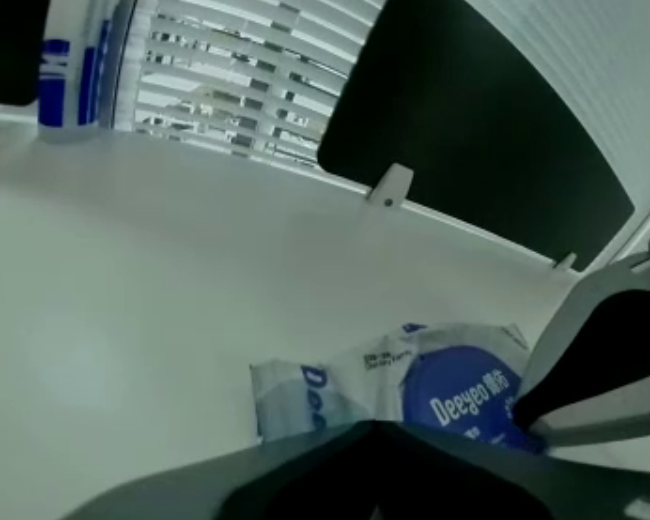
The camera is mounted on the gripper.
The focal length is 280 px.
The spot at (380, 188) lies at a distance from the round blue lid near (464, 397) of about 266 millimeters.
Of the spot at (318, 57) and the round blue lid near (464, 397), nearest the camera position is the round blue lid near (464, 397).
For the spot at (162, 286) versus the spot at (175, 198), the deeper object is the spot at (175, 198).
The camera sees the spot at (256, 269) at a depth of 172 millimeters.
